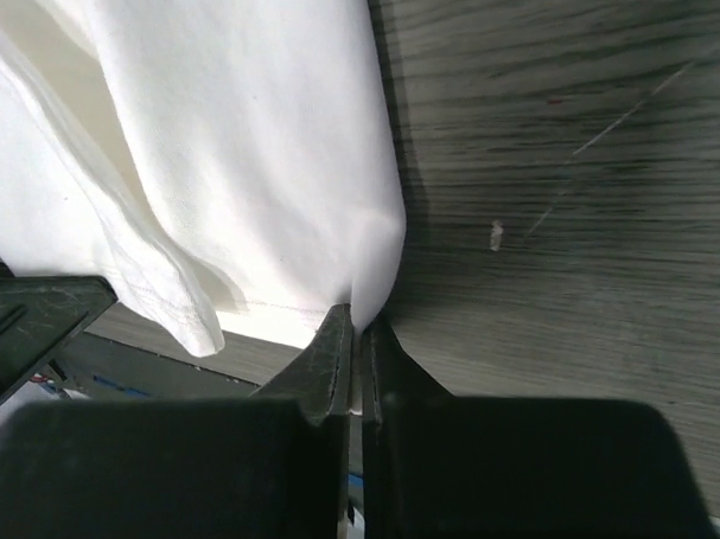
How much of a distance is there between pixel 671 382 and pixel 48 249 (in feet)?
0.766

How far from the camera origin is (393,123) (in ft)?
0.339

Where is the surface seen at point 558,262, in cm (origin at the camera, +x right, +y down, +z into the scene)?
(4.5, -0.2, 10.4)

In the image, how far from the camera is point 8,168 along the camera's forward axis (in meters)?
0.180

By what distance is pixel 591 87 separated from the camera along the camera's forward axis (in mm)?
79

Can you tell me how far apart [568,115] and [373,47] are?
1.58 inches

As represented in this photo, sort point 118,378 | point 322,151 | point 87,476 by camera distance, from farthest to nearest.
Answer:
point 118,378 → point 322,151 → point 87,476

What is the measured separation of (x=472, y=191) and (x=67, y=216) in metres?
0.165

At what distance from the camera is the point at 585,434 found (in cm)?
3.3

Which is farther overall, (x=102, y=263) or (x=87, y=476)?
(x=102, y=263)

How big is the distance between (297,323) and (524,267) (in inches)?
3.13

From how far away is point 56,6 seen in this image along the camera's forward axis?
0.418 ft

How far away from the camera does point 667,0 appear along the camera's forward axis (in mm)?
67

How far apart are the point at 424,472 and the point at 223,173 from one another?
0.365ft

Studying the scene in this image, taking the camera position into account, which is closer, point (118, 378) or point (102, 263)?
point (102, 263)

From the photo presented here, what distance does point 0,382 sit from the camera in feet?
0.696

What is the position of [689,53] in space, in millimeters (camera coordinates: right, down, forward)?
(51, -33, 70)

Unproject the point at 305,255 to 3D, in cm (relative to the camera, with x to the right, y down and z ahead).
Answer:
(-1.5, -0.4, 13.3)

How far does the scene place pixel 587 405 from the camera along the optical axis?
0.034m

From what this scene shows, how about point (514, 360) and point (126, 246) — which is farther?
point (126, 246)

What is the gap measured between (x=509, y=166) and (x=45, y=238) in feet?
0.639

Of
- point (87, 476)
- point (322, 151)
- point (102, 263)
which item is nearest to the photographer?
point (87, 476)

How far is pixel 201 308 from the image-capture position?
16.1 cm
